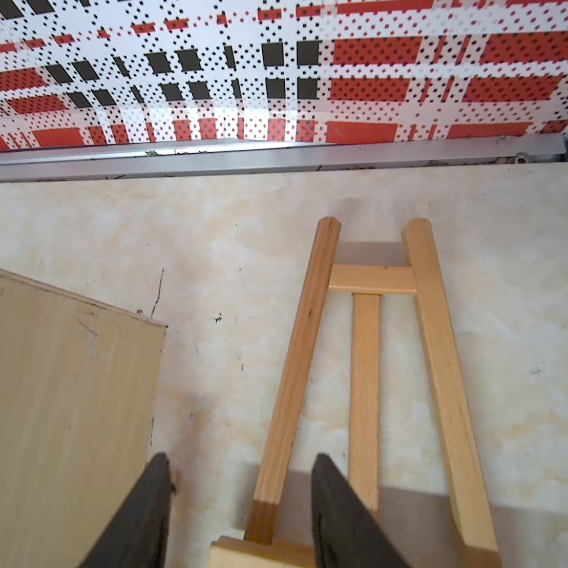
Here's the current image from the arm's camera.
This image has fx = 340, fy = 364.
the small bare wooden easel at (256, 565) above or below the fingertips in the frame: below
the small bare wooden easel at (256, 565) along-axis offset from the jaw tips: 0.05 m
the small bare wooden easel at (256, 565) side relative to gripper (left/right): right
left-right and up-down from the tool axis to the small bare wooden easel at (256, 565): right by 0.01 m, then down by 0.15 m
